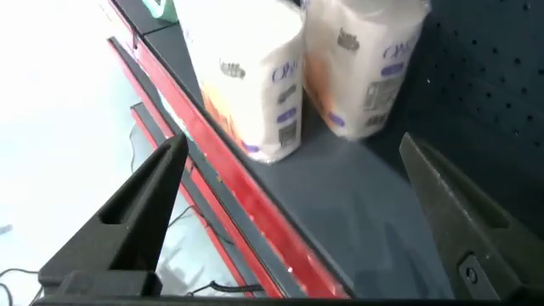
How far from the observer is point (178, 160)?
0.113 metres

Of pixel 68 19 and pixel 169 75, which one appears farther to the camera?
pixel 68 19

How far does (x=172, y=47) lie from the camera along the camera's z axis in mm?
490

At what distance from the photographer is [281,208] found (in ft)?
0.953

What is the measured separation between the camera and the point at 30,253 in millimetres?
1196

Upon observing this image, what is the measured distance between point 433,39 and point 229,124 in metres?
0.309

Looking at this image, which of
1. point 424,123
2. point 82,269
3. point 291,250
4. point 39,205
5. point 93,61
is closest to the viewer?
point 82,269

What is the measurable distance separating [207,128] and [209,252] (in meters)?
0.925

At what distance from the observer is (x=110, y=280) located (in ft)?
0.198

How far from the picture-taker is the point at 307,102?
1.282 feet

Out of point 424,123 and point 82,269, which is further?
point 424,123

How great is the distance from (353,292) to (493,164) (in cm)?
23.8

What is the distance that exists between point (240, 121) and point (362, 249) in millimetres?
175

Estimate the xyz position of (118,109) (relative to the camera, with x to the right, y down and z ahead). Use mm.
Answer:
(-959, -275, 1671)

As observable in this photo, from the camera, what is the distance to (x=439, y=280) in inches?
9.67

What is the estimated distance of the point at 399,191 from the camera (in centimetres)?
30.0

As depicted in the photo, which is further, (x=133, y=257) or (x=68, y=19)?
(x=68, y=19)

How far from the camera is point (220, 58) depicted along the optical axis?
242 mm

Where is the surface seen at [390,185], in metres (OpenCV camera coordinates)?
(0.128, 0.035, 0.304)

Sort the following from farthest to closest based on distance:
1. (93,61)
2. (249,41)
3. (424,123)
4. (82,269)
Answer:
(93,61), (424,123), (249,41), (82,269)

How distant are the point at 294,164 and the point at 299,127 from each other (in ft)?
0.145

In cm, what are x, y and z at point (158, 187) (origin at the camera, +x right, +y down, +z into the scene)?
(-3.9, 1.1, 9.3)

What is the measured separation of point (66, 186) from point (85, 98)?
638 millimetres
